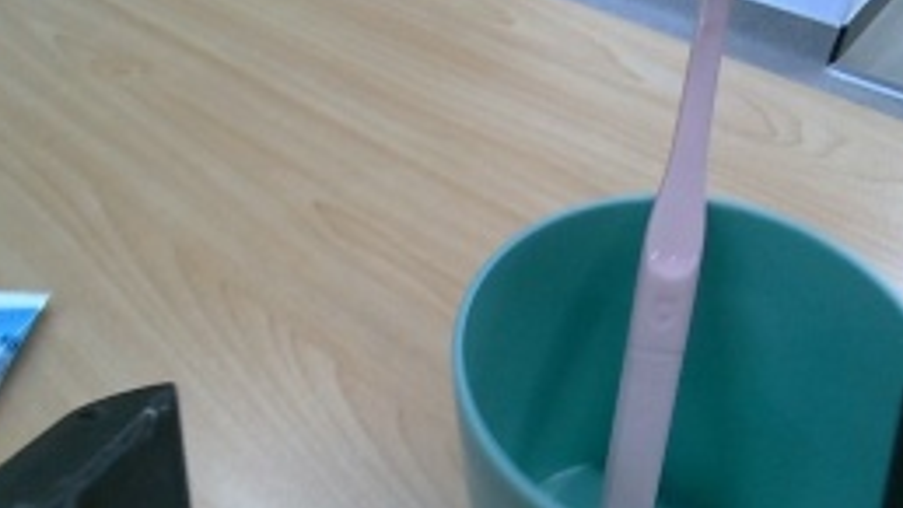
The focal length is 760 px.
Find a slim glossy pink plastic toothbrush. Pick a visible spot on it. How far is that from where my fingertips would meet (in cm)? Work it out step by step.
Where the fingertips would meet: pixel (527, 415), depth: about 11.2 cm
Slim glossy pink plastic toothbrush: pixel (656, 306), depth: about 15.7 cm
Ahead = object depth - fingertip depth = 15.7 - 11.2 = 4.5 cm
Right of the fingertips: about 3.0 cm
Down from the fingertips: about -2.0 cm
Straight-line distance = sqrt(ahead^2 + right^2 + down^2) = sqrt(4.5^2 + 3.0^2 + (-2.0)^2) = 5.8 cm
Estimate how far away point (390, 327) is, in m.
0.274
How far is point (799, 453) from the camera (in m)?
0.178
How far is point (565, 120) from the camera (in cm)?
35.1
